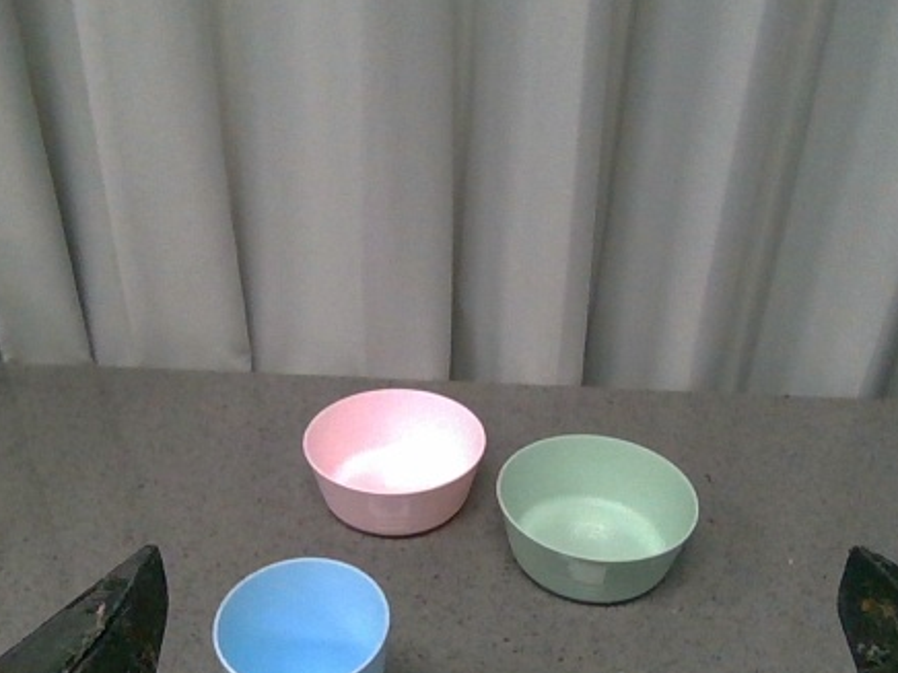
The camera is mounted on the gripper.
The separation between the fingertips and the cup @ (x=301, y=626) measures 13.0 inches.
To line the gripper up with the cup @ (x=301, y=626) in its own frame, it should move 2.6 inches left and 9.4 inches down.
